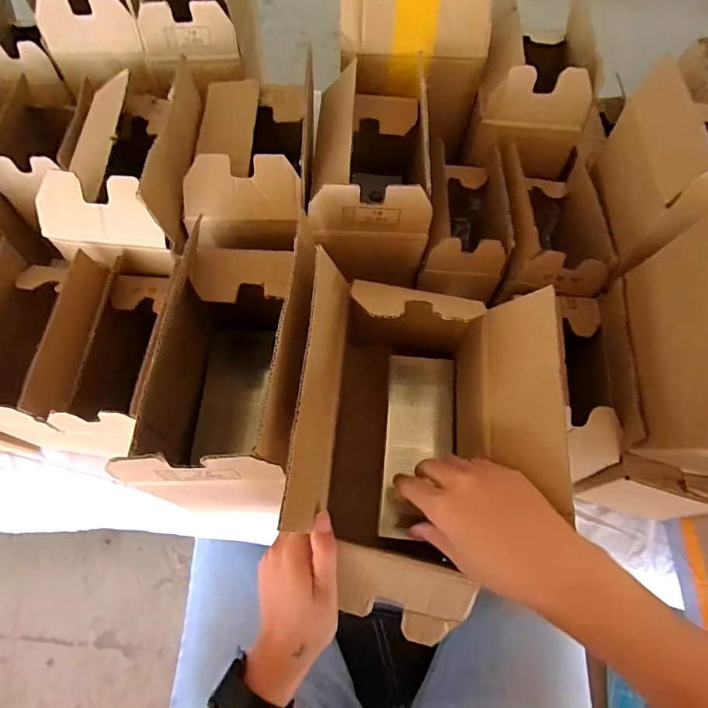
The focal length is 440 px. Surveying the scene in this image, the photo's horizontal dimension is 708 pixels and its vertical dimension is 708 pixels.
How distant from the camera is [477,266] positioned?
0.48 metres

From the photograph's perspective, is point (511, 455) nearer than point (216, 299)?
Yes

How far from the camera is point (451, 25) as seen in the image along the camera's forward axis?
52.5 cm

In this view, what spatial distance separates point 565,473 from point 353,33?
53.4 centimetres

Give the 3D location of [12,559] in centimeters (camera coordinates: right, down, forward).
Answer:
(-80.3, 48.3, 103.2)

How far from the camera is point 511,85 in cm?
50.7

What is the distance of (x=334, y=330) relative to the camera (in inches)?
15.02

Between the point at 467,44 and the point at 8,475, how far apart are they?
4.503 ft

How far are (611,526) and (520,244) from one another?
32.5cm

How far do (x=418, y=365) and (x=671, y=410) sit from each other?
0.23 metres

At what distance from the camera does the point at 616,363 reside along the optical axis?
42.6 cm

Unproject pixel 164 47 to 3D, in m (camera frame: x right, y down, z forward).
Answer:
(-0.251, -0.406, 0.581)

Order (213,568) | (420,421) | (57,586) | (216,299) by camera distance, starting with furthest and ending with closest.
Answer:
(57,586) → (213,568) → (420,421) → (216,299)

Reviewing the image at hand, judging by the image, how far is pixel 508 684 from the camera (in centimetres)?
48.7

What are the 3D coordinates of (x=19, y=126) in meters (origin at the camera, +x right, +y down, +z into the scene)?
(-0.401, -0.272, 0.526)

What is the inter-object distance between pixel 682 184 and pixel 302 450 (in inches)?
15.14

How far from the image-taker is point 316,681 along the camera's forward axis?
1.595 ft

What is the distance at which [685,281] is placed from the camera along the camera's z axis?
338 millimetres

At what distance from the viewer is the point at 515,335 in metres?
0.37

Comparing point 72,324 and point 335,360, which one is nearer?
point 335,360

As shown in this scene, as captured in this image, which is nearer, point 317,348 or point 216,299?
point 317,348

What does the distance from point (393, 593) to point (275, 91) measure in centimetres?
57.5

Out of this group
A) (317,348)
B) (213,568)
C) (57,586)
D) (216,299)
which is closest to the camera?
(317,348)
